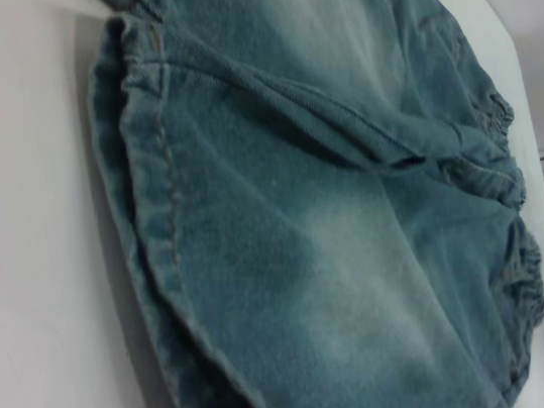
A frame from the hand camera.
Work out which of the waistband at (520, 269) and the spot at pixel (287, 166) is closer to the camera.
The spot at pixel (287, 166)
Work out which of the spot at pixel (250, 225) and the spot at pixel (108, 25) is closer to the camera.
The spot at pixel (108, 25)
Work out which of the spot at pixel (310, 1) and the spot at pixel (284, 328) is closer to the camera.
The spot at pixel (284, 328)
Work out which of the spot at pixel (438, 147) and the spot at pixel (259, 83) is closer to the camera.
The spot at pixel (259, 83)
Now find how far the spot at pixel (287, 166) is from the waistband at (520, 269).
About 33.6 centimetres
